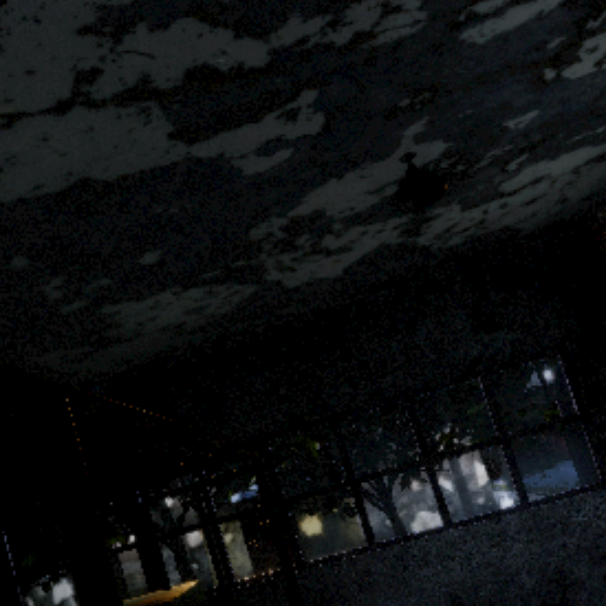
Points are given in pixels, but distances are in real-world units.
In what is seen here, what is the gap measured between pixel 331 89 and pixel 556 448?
64.1m

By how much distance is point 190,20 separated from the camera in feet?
15.4

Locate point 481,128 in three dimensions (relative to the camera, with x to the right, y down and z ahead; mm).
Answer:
(1699, -1614, 7794)

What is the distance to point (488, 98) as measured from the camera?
7.19 meters

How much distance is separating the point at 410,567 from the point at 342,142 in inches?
308

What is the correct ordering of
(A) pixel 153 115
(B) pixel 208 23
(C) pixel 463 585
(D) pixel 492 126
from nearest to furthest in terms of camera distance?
(B) pixel 208 23 → (A) pixel 153 115 → (D) pixel 492 126 → (C) pixel 463 585

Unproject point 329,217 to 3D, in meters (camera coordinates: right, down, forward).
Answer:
(0.25, -0.91, 8.65)

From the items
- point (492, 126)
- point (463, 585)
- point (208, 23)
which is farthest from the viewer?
point (463, 585)

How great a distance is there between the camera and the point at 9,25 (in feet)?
13.6

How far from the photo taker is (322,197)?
8.03 meters

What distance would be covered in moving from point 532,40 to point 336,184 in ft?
7.09

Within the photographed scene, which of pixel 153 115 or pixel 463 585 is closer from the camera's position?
pixel 153 115

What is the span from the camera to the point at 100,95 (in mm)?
5005

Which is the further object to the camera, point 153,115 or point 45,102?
point 153,115

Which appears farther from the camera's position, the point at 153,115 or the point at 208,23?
the point at 153,115

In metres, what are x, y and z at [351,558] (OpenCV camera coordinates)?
(0.84, 4.48, 11.87)

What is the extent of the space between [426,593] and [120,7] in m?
10.4

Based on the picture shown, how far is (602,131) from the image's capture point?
29.7 feet

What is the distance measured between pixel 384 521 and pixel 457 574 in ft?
74.4

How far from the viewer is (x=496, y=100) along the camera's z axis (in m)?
7.30

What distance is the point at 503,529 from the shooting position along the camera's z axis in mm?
11886

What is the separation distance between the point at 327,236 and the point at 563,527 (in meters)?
6.59

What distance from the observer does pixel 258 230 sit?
27.2 feet
